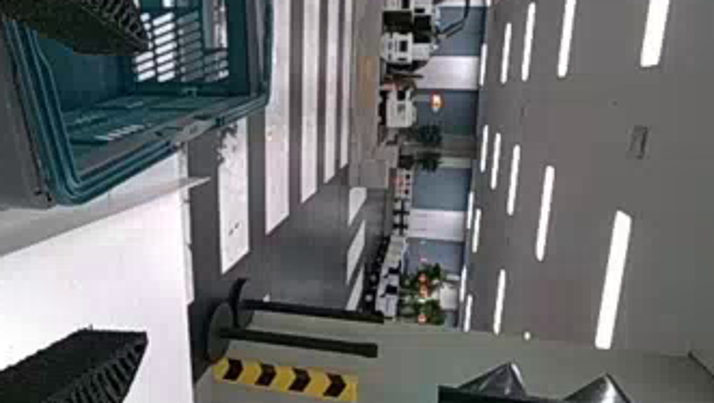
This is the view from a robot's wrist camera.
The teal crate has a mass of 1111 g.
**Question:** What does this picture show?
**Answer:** A sideways view of a large indoor space shows a teal plastic crate by a white surface, dark gripper fingers, a floor with white stripes, and rows of bright ceiling lights.

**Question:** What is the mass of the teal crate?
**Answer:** 1111 g

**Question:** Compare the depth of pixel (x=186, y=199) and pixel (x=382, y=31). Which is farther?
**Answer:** pixel (x=382, y=31)

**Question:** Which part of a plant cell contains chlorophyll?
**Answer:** The chloroplast

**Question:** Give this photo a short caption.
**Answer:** Teal crate in a bright indoor hall

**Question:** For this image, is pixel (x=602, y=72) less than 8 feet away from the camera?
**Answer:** no

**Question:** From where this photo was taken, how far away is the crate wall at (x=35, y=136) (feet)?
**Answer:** 0.6 feet

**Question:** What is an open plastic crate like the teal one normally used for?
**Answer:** It is used for holding and carrying items.

